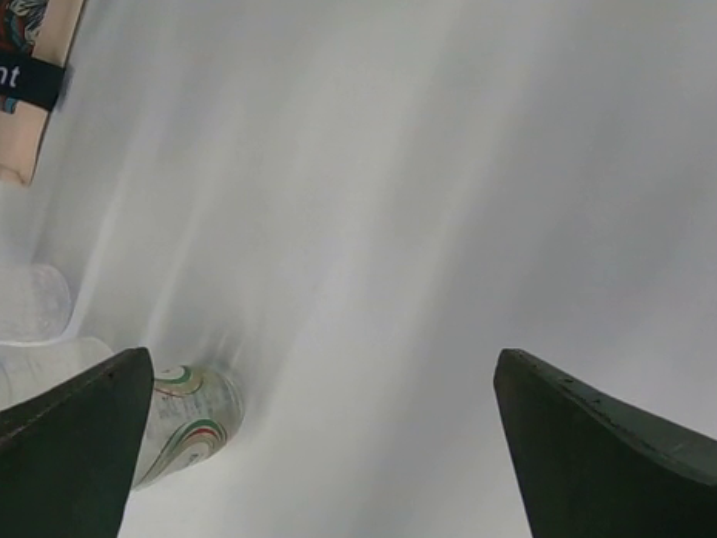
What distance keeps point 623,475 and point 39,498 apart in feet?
0.287

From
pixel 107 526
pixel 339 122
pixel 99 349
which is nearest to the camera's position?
pixel 107 526

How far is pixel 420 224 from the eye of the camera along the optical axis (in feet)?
1.174

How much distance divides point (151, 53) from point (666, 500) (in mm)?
461

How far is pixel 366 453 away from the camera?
36.8 cm

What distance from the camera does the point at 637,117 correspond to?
312 millimetres

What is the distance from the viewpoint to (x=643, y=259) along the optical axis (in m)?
0.309

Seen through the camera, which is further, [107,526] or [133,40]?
[133,40]

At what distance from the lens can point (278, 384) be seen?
39.5 centimetres

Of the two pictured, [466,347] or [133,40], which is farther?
[133,40]

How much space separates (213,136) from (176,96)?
0.155 ft

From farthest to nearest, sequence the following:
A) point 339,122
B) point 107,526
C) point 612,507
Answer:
1. point 339,122
2. point 107,526
3. point 612,507

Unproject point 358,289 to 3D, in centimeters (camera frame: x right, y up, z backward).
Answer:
(0.0, -1.3, -37.3)

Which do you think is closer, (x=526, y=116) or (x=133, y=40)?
(x=526, y=116)

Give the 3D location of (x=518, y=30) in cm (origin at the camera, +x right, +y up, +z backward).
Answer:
(8.7, 13.1, -33.8)

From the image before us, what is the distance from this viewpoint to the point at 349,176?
0.378 meters

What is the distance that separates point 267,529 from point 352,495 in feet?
0.233

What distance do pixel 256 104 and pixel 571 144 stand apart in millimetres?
204

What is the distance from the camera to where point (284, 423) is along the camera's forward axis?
392 millimetres

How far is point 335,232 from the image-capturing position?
0.381 meters

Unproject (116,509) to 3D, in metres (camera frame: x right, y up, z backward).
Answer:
(-0.050, -0.050, -0.121)

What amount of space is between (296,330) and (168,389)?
0.290 feet

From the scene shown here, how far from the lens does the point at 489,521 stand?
33.6 cm
